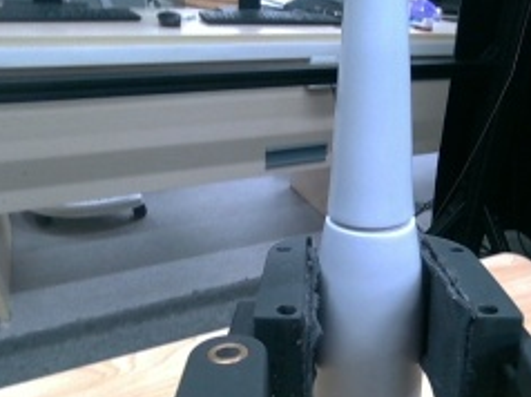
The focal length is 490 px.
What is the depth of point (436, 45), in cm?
144.3
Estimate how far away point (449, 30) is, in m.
1.503
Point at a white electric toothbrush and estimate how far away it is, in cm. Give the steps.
Position in the image: (367, 150)
Edges: (320, 249), (418, 249)
Size in the image = 418 - 320 = 98 px
True size ≈ 1.9 cm
Depth = focal length · true size / size in the image = 490 · 1.9 / 98 = 9.5 cm
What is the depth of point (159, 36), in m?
1.146
